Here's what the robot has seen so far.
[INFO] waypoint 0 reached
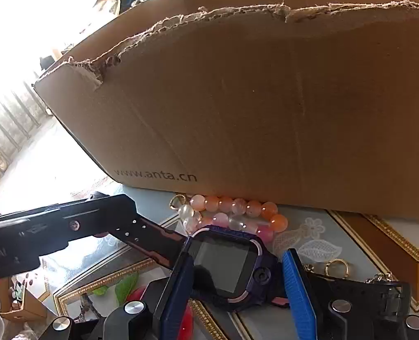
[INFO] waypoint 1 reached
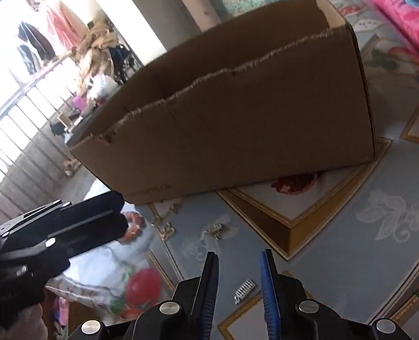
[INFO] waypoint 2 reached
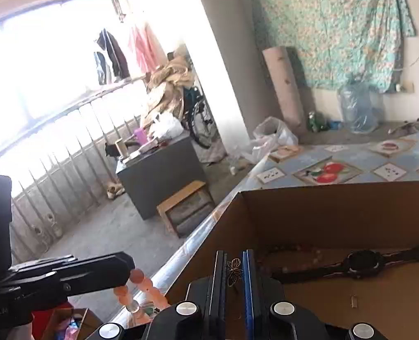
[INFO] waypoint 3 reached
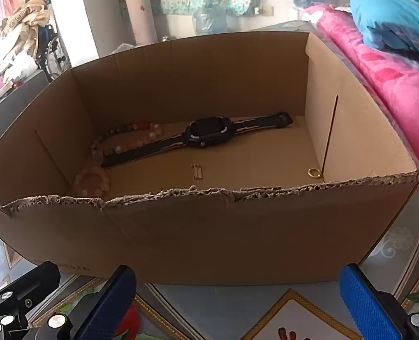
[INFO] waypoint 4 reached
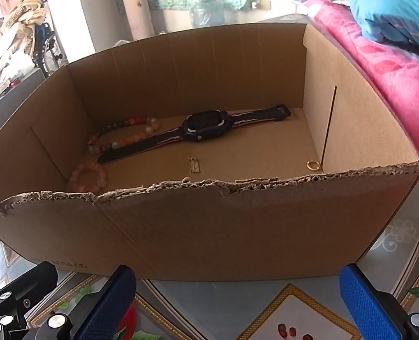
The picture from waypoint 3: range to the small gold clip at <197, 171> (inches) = 10.3
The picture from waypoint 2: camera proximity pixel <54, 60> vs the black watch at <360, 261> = black watch at <360, 261>
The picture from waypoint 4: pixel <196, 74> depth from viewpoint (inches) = 11.9
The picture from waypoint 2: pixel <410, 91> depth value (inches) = 54.7
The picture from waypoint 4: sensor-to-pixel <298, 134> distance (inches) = 11.0
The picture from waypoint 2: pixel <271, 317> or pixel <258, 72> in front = pixel <271, 317>
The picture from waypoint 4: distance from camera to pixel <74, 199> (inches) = 4.0
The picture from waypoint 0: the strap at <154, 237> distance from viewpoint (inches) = 6.4
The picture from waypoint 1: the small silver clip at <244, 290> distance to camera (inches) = 5.7
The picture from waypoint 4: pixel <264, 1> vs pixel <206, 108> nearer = pixel <206, 108>
